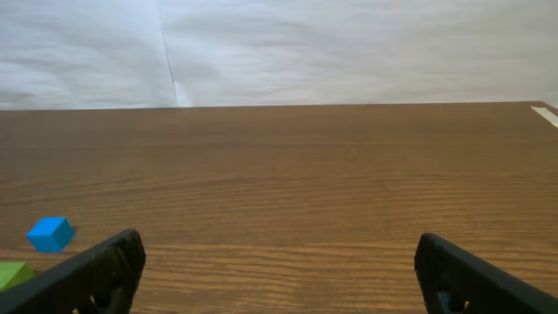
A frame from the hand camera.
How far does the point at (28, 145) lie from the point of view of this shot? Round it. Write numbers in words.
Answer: fifty-one centimetres
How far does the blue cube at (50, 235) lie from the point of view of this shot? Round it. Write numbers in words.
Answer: thirty centimetres
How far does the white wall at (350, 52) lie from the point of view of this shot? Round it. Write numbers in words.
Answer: fifty-six centimetres
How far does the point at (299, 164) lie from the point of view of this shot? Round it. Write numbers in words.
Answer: forty-four centimetres
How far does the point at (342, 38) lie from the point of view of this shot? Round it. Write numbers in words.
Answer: fifty-five centimetres
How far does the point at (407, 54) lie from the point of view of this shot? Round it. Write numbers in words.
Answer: fifty-six centimetres
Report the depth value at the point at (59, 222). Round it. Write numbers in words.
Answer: thirty-one centimetres
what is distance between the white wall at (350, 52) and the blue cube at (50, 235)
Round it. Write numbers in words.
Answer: fifty-five centimetres
